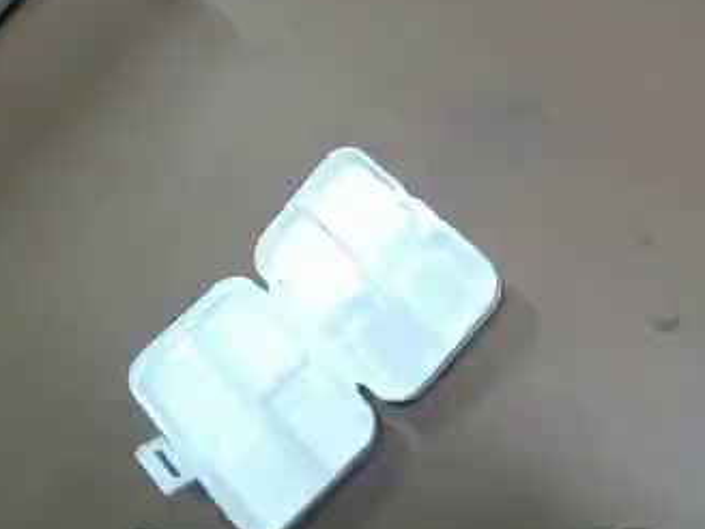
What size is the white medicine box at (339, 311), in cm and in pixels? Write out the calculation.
Actual span: about 16.3 cm
Edges: (168, 492), (433, 213)
Apparent span = sqrt((433 - 168)^2 + (492 - 213)^2) = 385 px
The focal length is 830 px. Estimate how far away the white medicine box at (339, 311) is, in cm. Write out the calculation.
Depth = focal length * actual span / apparent span = 830 * 16.3 / 385 = 35.1 cm
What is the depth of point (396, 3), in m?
0.429
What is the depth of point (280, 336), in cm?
37.8
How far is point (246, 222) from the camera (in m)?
0.417
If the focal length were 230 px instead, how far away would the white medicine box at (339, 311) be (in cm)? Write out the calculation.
Depth = focal length * actual span / apparent span = 230 * 16.3 / 385 = 9.7 cm
